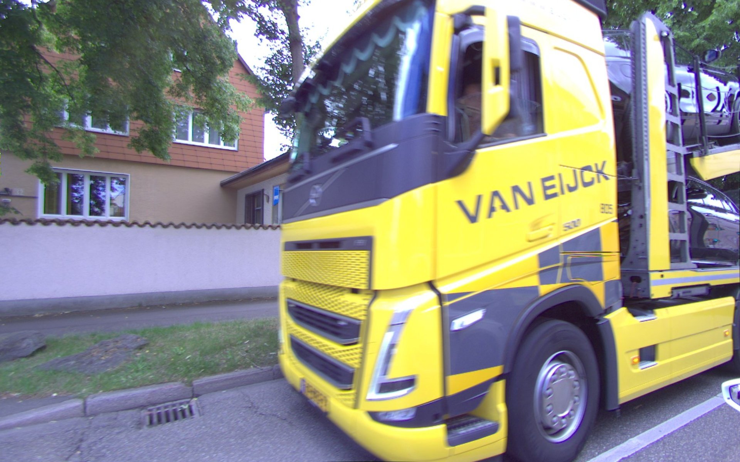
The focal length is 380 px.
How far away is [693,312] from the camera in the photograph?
3799 mm

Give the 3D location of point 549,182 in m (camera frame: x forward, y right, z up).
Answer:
(2.67, 1.24, 0.35)

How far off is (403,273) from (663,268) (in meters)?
2.60

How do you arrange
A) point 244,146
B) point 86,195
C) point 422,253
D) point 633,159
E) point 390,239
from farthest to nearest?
point 244,146 > point 86,195 > point 633,159 > point 390,239 > point 422,253

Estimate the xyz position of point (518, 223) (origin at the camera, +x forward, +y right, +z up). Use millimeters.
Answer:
(2530, 971, 68)

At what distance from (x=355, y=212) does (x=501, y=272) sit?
1410mm

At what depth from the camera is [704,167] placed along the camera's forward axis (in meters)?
4.12

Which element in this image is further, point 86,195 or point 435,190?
point 86,195

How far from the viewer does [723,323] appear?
4.22 meters

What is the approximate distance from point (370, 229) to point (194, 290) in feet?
22.8

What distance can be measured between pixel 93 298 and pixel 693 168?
986 centimetres

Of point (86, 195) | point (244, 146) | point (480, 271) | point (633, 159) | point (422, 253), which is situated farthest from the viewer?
point (244, 146)

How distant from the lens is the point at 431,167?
100 inches

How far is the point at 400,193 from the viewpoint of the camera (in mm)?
2821

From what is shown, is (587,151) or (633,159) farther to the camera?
(633,159)

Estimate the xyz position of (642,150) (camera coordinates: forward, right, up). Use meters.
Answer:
(4.06, 2.89, 0.85)

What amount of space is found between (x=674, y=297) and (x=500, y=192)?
9.49 feet

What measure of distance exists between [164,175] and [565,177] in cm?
1724

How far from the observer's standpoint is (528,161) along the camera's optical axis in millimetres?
2592

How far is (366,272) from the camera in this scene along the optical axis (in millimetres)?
3176

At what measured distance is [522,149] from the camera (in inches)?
93.6

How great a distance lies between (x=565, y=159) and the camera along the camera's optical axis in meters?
2.80

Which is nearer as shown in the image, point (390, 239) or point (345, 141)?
point (390, 239)
